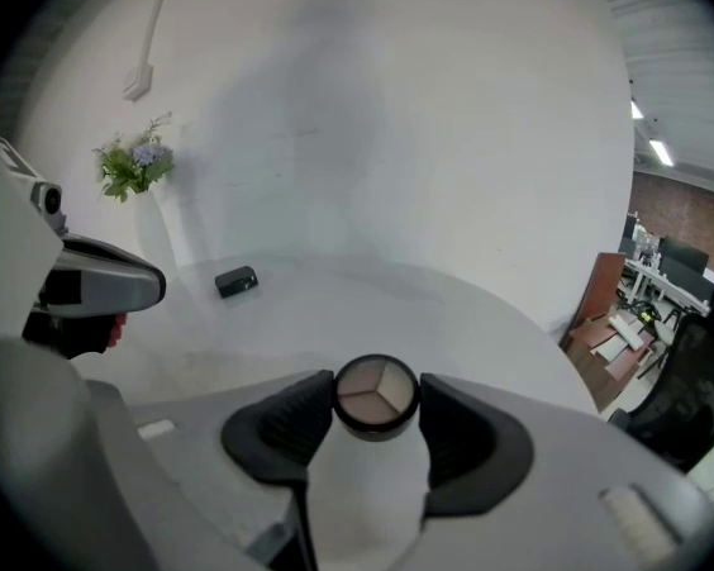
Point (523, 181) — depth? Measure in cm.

Approximately 36.2 cm

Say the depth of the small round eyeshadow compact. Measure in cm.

Approximately 9.0 cm

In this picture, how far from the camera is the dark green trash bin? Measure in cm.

No dark green trash bin in this image

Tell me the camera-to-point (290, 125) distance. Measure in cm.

Approximately 32.6 cm

